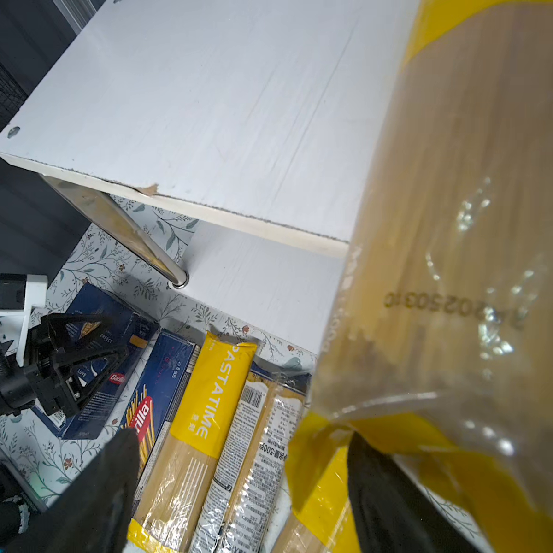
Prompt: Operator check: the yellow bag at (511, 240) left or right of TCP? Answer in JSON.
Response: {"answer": "right"}

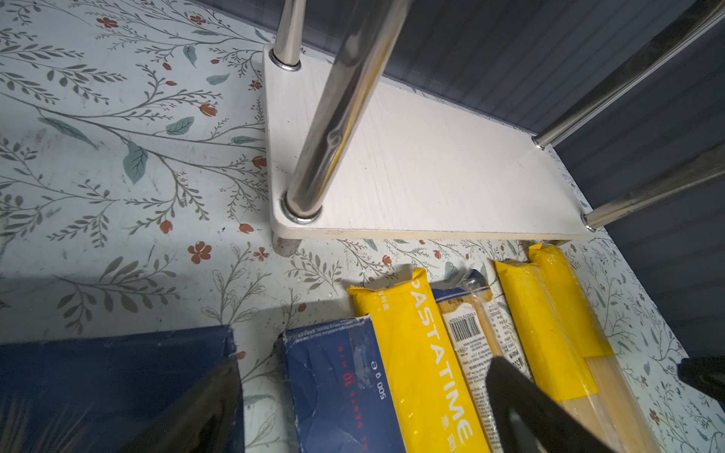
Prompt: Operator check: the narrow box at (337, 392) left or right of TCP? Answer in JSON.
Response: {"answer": "left"}

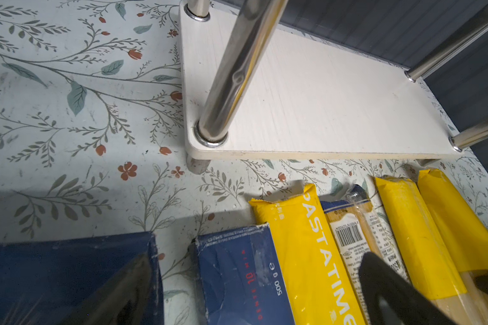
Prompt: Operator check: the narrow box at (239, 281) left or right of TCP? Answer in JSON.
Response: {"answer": "left"}

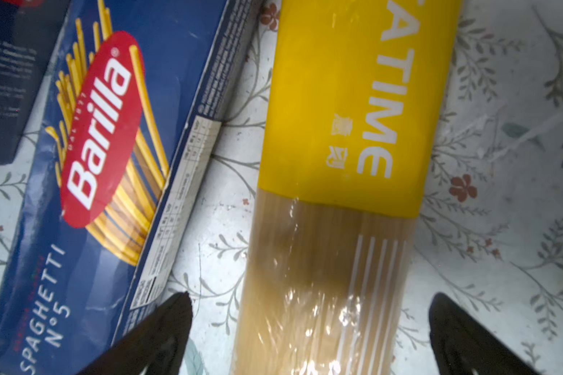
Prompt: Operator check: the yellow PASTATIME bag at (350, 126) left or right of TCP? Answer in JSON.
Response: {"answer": "right"}

